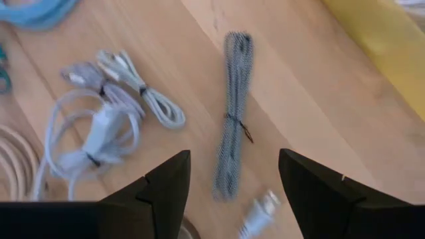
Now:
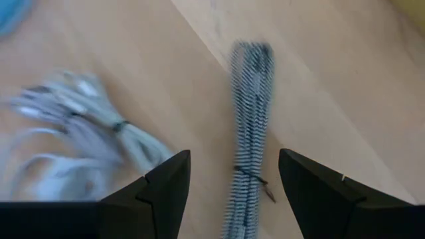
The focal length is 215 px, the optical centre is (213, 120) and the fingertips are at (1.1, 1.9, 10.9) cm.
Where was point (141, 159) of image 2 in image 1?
[159, 113]
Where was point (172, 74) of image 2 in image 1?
[182, 54]
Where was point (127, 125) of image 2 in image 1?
[149, 89]
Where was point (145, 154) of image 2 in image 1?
[162, 110]
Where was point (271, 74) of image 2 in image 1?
[251, 55]
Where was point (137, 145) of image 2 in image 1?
[156, 103]
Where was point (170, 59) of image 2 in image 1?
[181, 44]
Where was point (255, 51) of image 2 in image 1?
[241, 38]
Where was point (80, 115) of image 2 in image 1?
[114, 81]
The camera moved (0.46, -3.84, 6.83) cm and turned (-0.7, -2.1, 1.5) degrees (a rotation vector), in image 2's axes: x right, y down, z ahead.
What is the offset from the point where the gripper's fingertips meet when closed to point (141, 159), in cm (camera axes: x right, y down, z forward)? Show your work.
Match in image 1: (159, 113)
Lens distortion: small
Corrected for the turn = (159, 113) rotated by (0.7, 2.1, -1.5) degrees = (167, 112)
Shift in y = 112 - 159 = -47 px
Pixels from centre = 112 - 120 = -8 px
Depth = (focal length * move down - pixels from centre * move ahead) / shift = (215 * (-3.84) - (-8) * 6.83) / (-47) = (-825.6 - (-54.64)) / (-47) = -770.96 / (-47) = 16.4 cm
Right of the camera = (x - centre x) * depth / focal length = (141 - 213) * 16.4 / 215 = -5.5 cm
Down from the camera = (y - centre y) * depth / focal length = (159 - 120) * 16.4 / 215 = 3.0 cm
From the fingertips = (right, down, depth) - fingertips = (-5.5, 3.0, 16.4) - (1.1, 1.9, 10.9) = (-6.6, 1.1, 5.5) cm
Between the fingers? no
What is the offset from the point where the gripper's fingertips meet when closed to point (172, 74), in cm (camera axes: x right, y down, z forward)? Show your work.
Match in image 1: (182, 54)
Lens distortion: small
Corrected for the turn = (182, 54) rotated by (0.7, 2.1, -1.5) degrees = (188, 52)
Shift in y = 52 - 74 = -22 px
Pixels from centre = 52 - 120 = -68 px
Depth = (focal length * move down - pixels from centre * move ahead) / shift = (215 * (-3.84) - (-68) * 6.83) / (-22) = (-825.6 - (-464.44)) / (-22) = -361.16 / (-22) = 16.4 cm
Right of the camera = (x - centre x) * depth / focal length = (172 - 213) * 16.4 / 215 = -3.1 cm
Down from the camera = (y - centre y) * depth / focal length = (74 - 120) * 16.4 / 215 = -3.5 cm
From the fingertips = (right, down, depth) - fingertips = (-3.1, -3.5, 16.4) - (1.1, 1.9, 10.9) = (-4.2, -5.4, 5.5) cm
Between the fingers? no
